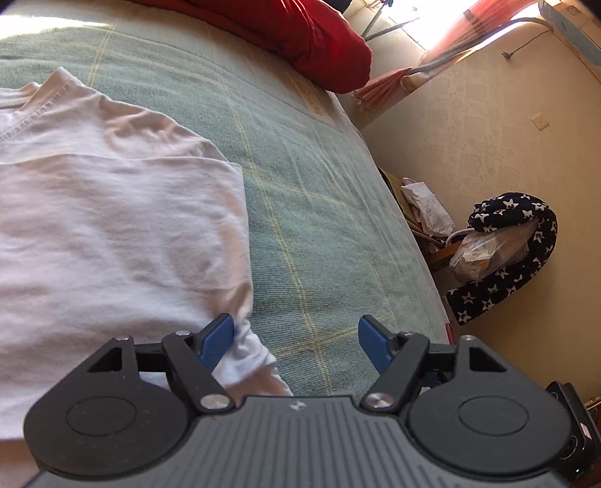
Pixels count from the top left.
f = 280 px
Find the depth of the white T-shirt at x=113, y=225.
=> The camera is 12.1 centimeters from the white T-shirt at x=113, y=225.
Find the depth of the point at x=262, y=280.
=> The camera is 19.1 centimeters from the point at x=262, y=280.
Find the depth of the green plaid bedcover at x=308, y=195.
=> The camera is 30.3 centimeters from the green plaid bedcover at x=308, y=195.
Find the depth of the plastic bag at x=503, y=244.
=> The camera is 76.6 centimeters from the plastic bag at x=503, y=244.
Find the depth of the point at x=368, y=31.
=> The camera is 163.7 centimeters from the point at x=368, y=31.
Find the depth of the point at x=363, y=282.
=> The camera is 29.6 centimeters from the point at x=363, y=282.
